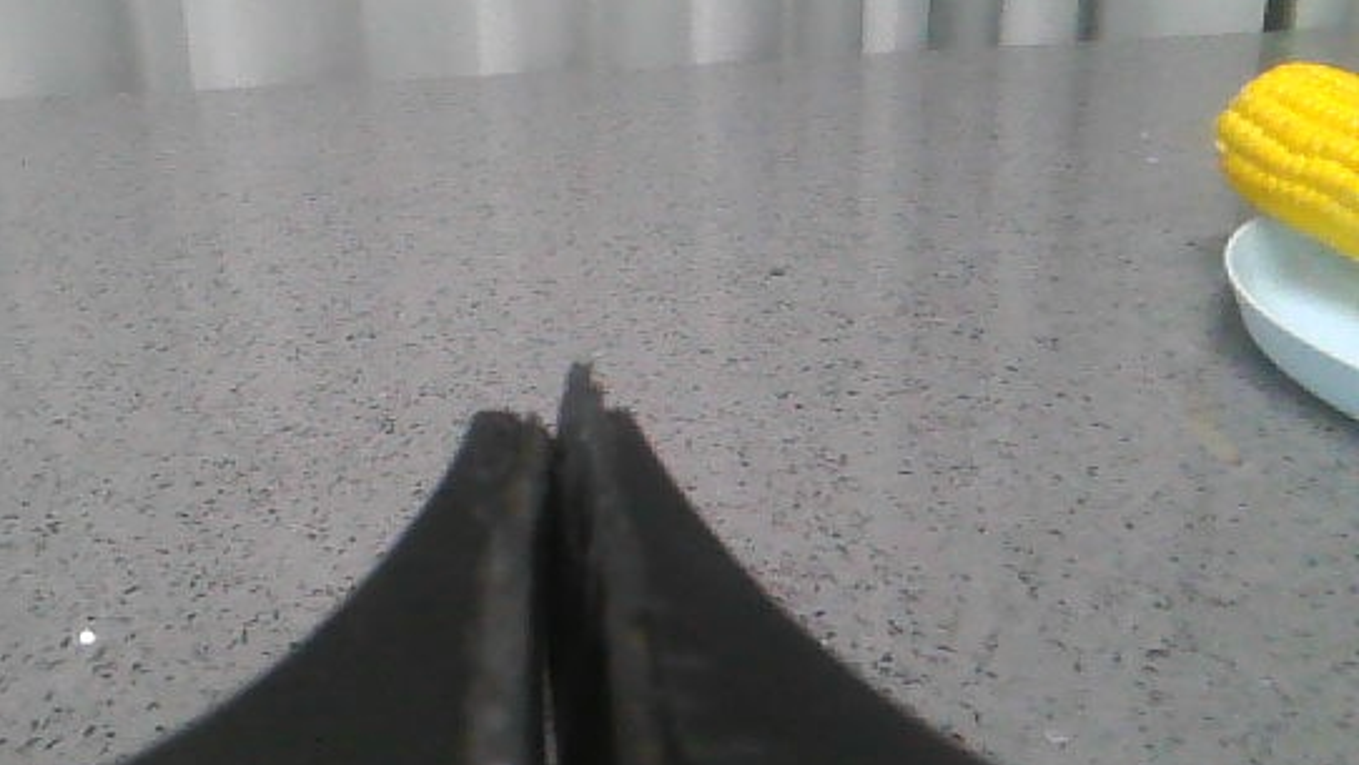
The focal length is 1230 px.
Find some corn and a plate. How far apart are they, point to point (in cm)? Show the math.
Corn: at (1290, 134), depth ≈ 37.7 cm
Plate: at (1295, 287), depth ≈ 38.2 cm
Gap in the image plane ≈ 4.7 cm
Depth gap = 38.2 − 37.7 = 0.5 cm
Straight-line distance = √(gap in the image plane² + depth gap²) = √(4.7² + 0.5²) = 4.7 cm
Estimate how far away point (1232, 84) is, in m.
0.641
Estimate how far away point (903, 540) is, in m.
0.278
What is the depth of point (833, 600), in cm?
25.9
